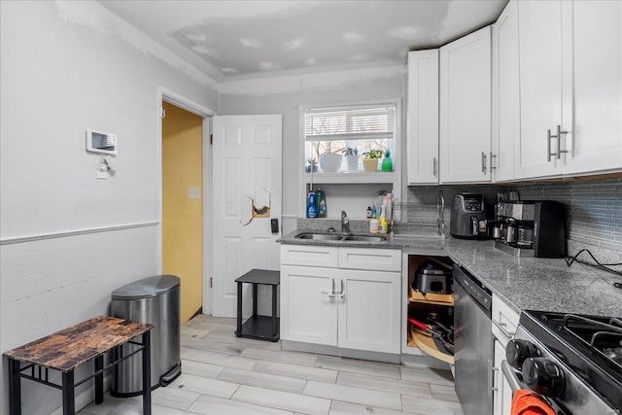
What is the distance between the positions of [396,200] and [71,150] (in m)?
2.40

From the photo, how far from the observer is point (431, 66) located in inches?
91.5

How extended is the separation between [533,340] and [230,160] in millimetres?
2767

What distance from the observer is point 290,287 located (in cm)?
237

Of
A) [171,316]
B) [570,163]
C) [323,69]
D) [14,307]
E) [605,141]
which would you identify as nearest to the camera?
[605,141]

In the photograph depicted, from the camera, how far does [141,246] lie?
85.8 inches

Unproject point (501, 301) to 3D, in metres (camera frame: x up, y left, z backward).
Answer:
(-0.36, -0.72, -1.12)

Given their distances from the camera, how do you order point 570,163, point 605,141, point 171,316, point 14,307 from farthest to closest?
point 171,316 → point 14,307 → point 570,163 → point 605,141

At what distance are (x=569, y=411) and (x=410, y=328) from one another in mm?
1721

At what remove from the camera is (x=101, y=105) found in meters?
1.88

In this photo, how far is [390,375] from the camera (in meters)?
2.10

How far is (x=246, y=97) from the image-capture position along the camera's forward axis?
310 cm

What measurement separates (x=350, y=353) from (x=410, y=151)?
1.68 metres

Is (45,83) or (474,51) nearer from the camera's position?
(45,83)

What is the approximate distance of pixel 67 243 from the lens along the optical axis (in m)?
1.67

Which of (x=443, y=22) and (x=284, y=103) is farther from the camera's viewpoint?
(x=284, y=103)

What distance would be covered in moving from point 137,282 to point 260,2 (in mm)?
2008

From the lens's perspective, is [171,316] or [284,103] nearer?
[171,316]

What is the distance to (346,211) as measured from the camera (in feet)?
9.48

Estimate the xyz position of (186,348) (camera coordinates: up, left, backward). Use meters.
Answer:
(-1.17, 1.04, -2.45)

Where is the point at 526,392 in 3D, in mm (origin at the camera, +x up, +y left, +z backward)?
(-446, -520, -713)

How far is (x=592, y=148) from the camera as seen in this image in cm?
104

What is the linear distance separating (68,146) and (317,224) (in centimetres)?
195
